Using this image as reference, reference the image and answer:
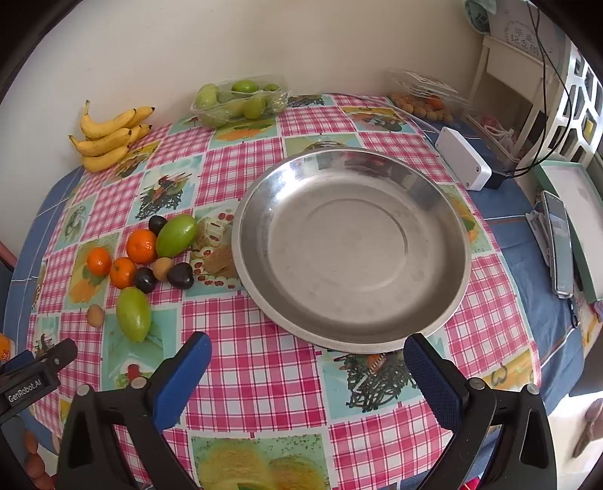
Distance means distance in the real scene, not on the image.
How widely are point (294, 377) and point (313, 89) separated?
543 mm

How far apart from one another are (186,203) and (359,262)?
0.228m

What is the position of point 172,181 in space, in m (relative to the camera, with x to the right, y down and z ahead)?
(-0.203, -0.127, 0.293)

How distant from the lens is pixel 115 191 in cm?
29.7

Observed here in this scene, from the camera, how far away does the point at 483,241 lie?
230 mm

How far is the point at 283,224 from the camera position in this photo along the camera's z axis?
243 millimetres

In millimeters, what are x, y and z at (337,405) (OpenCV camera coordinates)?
(25, 112, 160)

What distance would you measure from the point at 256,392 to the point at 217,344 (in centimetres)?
5.5

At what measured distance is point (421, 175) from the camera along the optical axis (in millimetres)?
236

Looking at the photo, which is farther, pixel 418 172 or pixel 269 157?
pixel 269 157

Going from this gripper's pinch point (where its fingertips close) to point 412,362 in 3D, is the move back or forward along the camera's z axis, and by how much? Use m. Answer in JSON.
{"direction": "back", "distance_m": 0.038}

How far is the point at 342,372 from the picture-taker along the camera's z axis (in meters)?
0.174

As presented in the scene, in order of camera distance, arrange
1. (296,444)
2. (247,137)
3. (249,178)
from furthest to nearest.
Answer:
(247,137), (249,178), (296,444)

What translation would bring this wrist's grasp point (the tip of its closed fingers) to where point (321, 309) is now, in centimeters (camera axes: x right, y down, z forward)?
(1.3, 0.2, 7.2)

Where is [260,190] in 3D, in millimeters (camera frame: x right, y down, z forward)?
(-48, -79, 232)

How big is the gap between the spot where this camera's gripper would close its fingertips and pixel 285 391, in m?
0.078

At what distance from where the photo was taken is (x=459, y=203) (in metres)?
0.260

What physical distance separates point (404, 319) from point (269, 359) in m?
0.122

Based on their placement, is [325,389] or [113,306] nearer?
[325,389]

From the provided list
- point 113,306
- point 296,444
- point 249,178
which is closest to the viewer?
point 296,444

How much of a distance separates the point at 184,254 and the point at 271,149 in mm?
195

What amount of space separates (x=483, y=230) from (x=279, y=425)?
32.3cm

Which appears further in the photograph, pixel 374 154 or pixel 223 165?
pixel 223 165

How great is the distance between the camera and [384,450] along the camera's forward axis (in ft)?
0.446

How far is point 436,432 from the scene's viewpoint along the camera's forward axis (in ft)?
0.452

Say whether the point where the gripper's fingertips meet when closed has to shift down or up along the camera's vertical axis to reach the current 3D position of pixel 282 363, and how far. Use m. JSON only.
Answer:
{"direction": "down", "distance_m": 0.044}

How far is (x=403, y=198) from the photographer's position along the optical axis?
255mm
